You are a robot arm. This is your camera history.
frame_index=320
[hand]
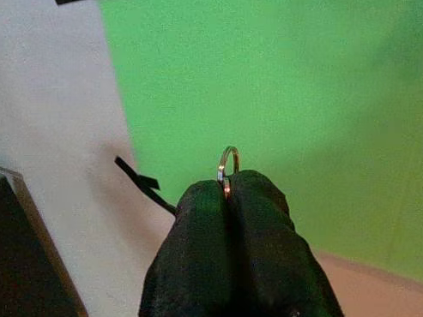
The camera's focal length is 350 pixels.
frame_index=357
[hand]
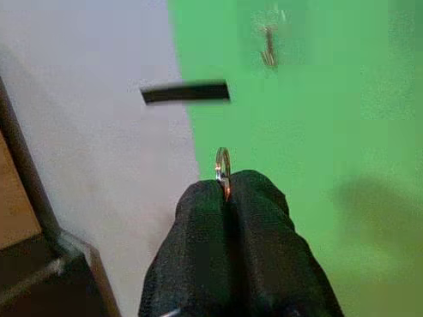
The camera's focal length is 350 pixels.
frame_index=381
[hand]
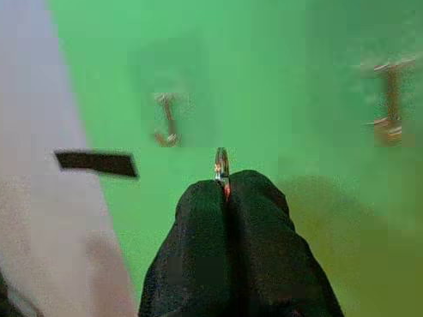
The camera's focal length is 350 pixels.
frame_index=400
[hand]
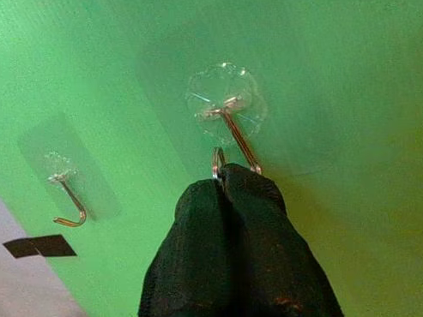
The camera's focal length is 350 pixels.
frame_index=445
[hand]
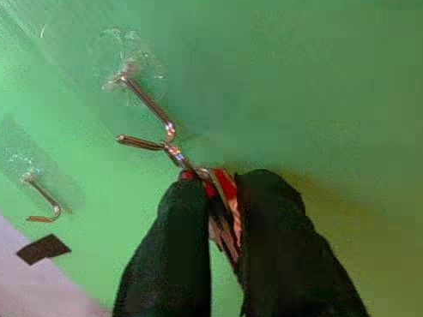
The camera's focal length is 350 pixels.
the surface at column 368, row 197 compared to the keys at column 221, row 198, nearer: the surface at column 368, row 197
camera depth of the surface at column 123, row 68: 9.7cm
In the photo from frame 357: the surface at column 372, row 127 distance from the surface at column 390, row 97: 2.1cm
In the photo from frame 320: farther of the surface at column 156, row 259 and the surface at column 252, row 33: the surface at column 252, row 33
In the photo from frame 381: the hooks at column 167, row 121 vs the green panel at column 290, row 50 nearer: the green panel
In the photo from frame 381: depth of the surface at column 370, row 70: 10.7cm
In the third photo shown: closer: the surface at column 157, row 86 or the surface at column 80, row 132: the surface at column 157, row 86
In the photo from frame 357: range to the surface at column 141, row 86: 34.7cm
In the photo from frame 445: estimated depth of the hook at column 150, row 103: 10.1cm
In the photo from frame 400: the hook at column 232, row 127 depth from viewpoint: 10.3cm
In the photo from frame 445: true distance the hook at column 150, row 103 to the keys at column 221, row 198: 3.8cm
